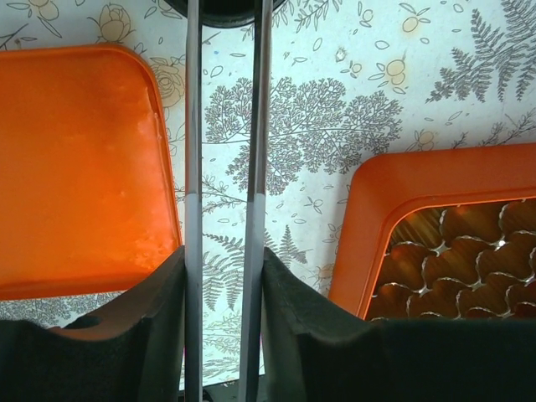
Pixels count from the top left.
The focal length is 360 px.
Query: If someone blew on the orange compartment box near (461, 239) from the side facing the middle of the photo, which way would it drift in the image, right or left?
Result: right
Query: Which way does the orange compartment box near (461, 239) travel if it's shoved inward, toward the photo's middle, right or left?
Result: left
Query: Hit the glossy orange plastic tray near (25, 188) sideways toward the nearest side edge of the frame. Which way is that, right or left?
Result: left
